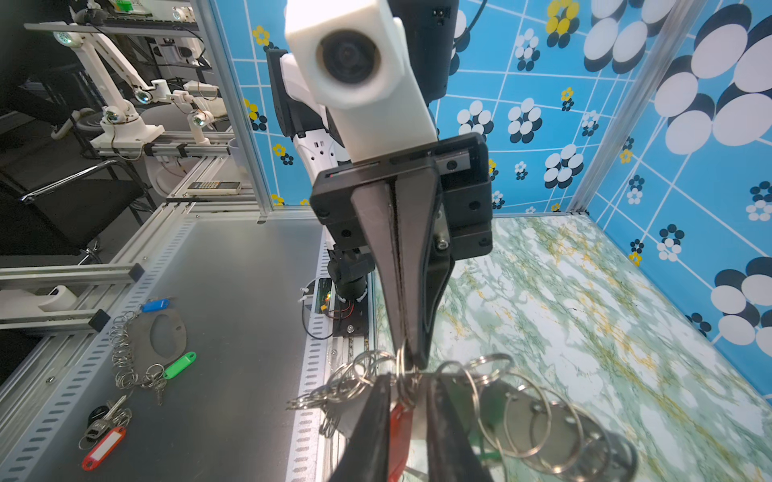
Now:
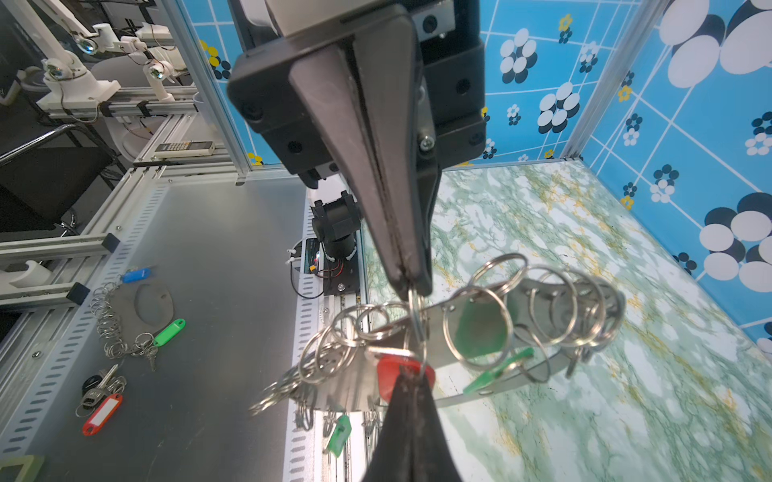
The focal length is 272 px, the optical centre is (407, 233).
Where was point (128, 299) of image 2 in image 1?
[144, 329]
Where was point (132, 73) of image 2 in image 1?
[176, 119]
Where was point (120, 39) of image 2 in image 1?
[172, 92]
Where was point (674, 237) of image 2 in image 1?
[685, 296]
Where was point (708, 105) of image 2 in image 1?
[707, 171]
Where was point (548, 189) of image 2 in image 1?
[555, 241]
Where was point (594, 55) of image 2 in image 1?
[595, 122]
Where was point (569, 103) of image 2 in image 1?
[573, 162]
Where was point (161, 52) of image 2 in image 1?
[203, 101]
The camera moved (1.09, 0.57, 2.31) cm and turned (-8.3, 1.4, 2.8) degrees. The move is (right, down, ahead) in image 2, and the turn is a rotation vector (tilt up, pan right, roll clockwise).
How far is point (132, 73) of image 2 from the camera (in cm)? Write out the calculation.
Match in image 1: (176, 119)
Lens distortion: small, but non-square pixels can throw off triangulation
Estimated depth ~ 97.2 cm
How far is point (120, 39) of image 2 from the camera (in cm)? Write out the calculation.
Match in image 1: (172, 92)
Lens distortion: small, but non-square pixels can throw off triangulation
Estimated depth ~ 80.8 cm
